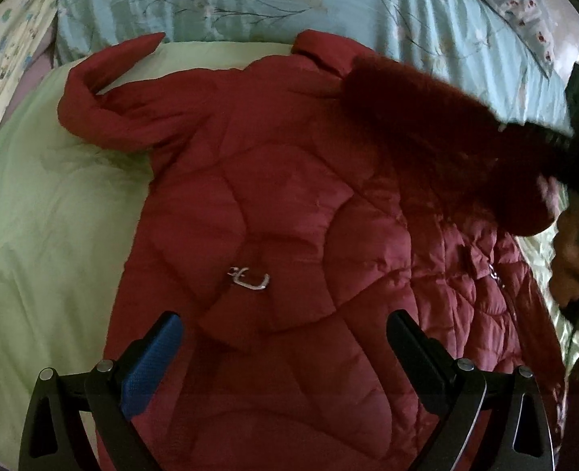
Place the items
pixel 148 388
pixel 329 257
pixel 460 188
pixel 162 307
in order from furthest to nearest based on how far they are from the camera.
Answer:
pixel 460 188 → pixel 329 257 → pixel 162 307 → pixel 148 388

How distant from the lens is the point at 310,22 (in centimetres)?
33.0

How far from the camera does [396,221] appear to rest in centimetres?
25.0

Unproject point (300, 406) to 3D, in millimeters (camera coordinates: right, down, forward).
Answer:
(9, 128, 158)

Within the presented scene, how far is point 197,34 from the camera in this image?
35.6cm

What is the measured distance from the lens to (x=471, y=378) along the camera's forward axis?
0.054 meters

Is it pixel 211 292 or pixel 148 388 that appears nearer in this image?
pixel 148 388

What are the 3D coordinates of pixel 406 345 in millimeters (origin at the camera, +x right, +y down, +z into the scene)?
(46, 43, 85)

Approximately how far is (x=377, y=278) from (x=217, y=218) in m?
0.151

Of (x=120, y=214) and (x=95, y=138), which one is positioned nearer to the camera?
(x=95, y=138)

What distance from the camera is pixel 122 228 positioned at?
0.229m

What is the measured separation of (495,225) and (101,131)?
1.653ft

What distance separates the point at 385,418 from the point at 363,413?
25mm

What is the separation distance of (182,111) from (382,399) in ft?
1.034

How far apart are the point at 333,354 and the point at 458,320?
159 mm

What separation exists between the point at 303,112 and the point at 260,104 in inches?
1.94

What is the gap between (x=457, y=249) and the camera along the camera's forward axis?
0.260 m

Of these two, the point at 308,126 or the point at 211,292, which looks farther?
the point at 308,126

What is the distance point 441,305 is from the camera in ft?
0.735

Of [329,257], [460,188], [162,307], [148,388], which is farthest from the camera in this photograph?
[460,188]

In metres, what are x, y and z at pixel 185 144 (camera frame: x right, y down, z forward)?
(-0.099, -0.088, 0.215)

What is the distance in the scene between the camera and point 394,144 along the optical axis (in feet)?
0.951

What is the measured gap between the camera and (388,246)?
234 millimetres
